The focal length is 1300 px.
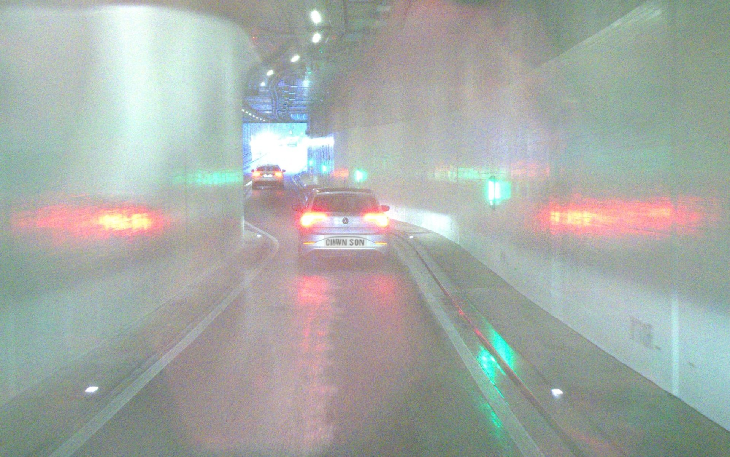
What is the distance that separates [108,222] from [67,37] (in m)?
2.25

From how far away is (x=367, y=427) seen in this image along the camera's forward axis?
28.8 feet

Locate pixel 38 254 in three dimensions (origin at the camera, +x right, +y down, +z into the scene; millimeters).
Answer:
(-2474, 228, 9935)

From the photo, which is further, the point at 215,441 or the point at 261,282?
the point at 261,282

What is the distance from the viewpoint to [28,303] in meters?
9.54

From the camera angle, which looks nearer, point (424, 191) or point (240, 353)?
point (240, 353)

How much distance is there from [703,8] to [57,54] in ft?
16.9

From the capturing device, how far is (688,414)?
9107 millimetres

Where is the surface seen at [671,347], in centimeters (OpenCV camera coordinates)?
(239, 95, 1005)

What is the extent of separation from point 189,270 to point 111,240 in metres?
5.80

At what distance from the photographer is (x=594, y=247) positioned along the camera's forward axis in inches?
523

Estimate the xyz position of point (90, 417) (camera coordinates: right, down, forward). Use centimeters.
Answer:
(-189, 133, 905)

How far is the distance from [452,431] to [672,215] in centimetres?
259

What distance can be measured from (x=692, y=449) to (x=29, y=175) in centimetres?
519

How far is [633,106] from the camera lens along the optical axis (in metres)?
11.4

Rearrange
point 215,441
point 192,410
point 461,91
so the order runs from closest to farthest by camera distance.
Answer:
point 215,441, point 192,410, point 461,91

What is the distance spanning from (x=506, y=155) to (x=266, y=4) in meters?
5.90

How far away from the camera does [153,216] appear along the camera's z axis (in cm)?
1532

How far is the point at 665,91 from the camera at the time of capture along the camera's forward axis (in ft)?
32.6

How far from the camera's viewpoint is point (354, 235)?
23089 mm

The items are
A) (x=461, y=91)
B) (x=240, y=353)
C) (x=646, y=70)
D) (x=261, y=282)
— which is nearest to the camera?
(x=646, y=70)

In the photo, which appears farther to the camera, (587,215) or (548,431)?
(587,215)

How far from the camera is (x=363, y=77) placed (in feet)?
158
